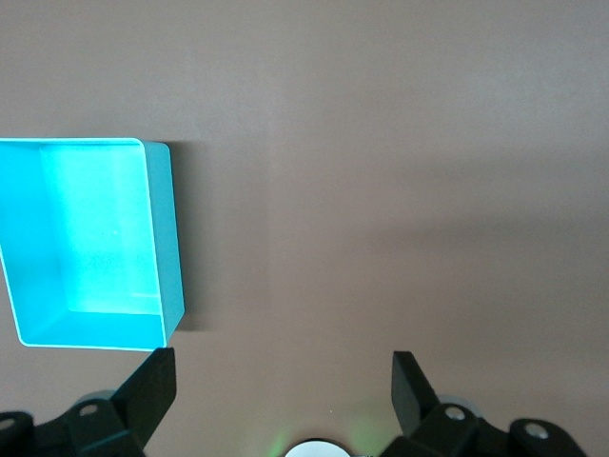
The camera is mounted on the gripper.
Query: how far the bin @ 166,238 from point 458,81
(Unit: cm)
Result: About 49.8 centimeters.
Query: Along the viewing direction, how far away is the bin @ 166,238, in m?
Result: About 0.575 meters.
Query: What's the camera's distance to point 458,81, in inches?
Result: 21.1 inches, roughly.
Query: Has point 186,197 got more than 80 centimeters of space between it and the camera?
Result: No
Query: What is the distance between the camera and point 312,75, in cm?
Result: The camera is 54.7 centimeters from point 312,75.
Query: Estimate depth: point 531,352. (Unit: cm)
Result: It's roughly 63.3 centimeters from the lens.
